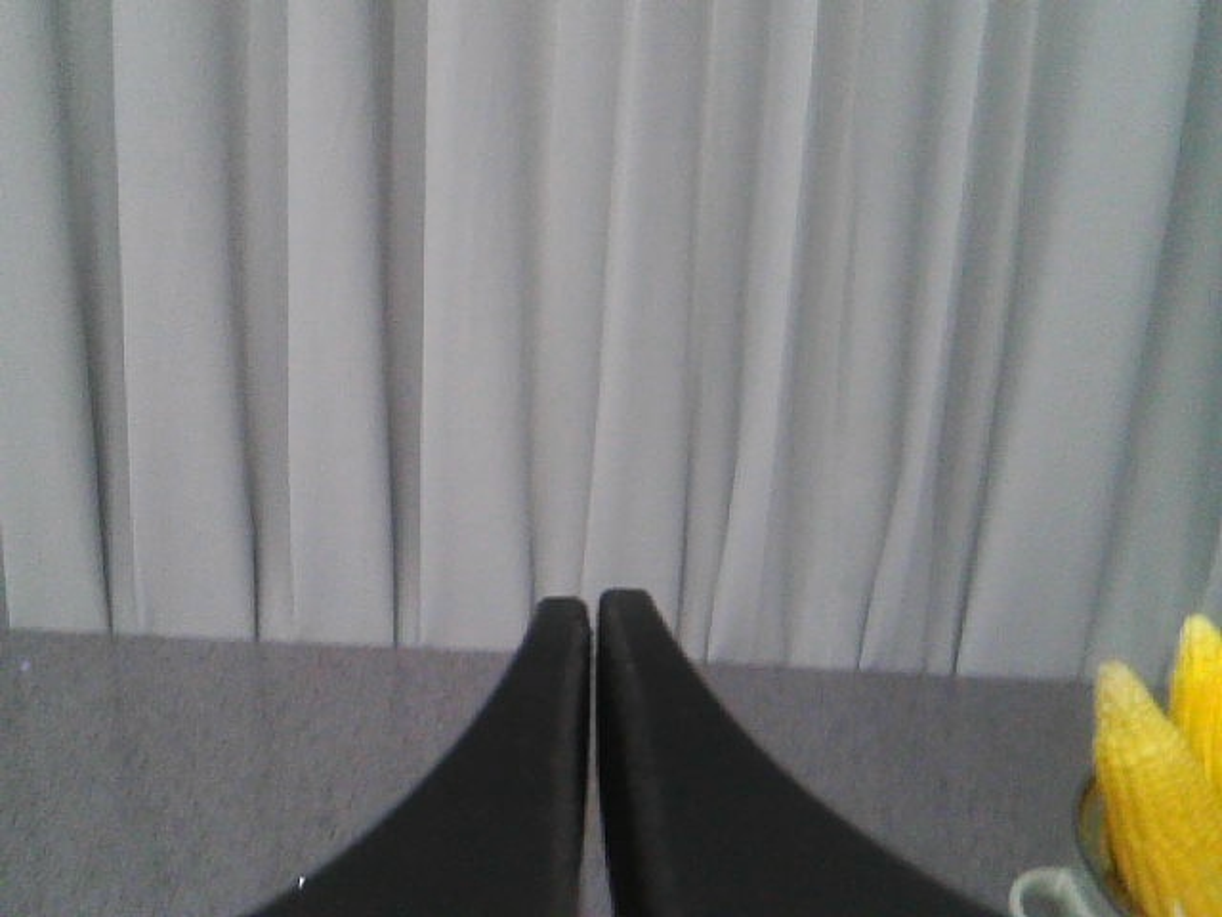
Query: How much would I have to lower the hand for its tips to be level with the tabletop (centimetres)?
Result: 36.1
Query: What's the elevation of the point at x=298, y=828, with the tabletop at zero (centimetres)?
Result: 0.0
